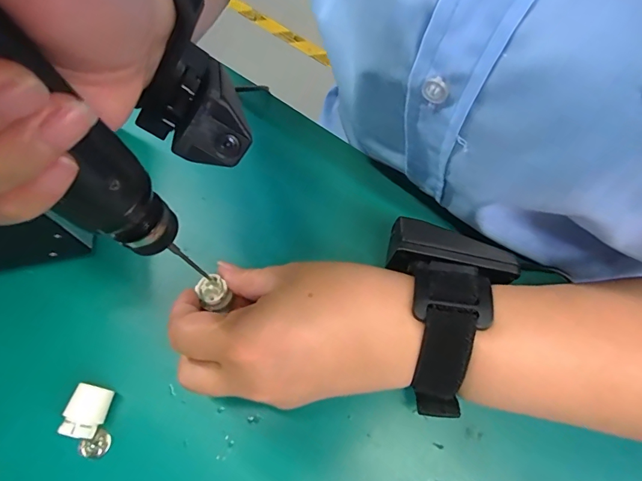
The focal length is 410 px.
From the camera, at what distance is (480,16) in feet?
0.481

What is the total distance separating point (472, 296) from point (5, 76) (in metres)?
0.180

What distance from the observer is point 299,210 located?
0.315 meters

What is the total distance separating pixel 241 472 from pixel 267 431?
2.5 centimetres

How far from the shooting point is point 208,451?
23.3 centimetres

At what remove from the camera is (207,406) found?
24.5 cm

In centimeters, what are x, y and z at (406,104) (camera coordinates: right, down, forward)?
(4.0, -6.4, 19.5)

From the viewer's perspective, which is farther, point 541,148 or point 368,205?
point 368,205

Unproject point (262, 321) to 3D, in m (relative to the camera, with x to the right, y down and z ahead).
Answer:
(-0.026, 0.037, 0.187)

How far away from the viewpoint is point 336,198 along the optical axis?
30.6cm

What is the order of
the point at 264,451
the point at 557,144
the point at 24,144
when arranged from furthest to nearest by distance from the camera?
the point at 264,451, the point at 557,144, the point at 24,144

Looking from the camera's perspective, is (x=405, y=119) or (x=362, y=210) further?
(x=362, y=210)

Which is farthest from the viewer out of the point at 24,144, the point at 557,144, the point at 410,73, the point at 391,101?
the point at 391,101

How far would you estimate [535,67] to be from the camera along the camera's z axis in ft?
0.457

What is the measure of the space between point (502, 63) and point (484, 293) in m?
0.098

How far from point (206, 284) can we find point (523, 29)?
199 millimetres

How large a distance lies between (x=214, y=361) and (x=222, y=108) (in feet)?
0.380

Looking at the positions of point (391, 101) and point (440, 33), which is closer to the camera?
point (440, 33)

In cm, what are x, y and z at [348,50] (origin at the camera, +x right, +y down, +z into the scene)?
(1.4, -9.8, 21.3)

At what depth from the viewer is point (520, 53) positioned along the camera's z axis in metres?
0.142

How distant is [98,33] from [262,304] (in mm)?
123

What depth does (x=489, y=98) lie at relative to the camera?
0.511ft

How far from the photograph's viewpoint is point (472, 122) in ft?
0.549
